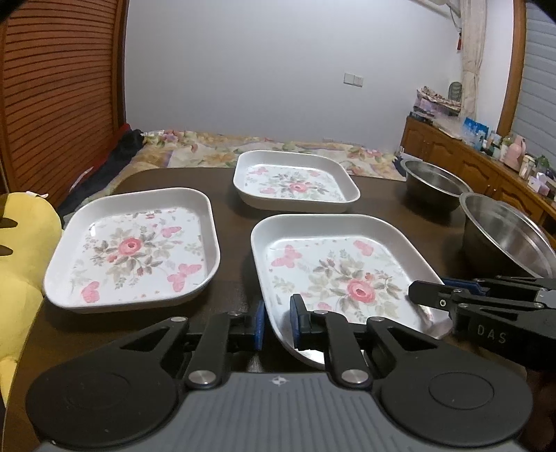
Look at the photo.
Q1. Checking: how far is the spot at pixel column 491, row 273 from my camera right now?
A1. Approx. 19.5 centimeters

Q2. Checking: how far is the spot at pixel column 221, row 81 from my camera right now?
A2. Approx. 166.8 centimeters

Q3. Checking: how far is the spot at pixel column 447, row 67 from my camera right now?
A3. Approx. 160.9 centimeters

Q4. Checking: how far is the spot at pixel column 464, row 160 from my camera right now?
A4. Approx. 134.0 centimeters

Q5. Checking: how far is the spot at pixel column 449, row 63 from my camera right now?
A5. Approx. 157.4 centimeters

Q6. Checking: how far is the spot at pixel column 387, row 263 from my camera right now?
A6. Approx. 22.0 centimeters

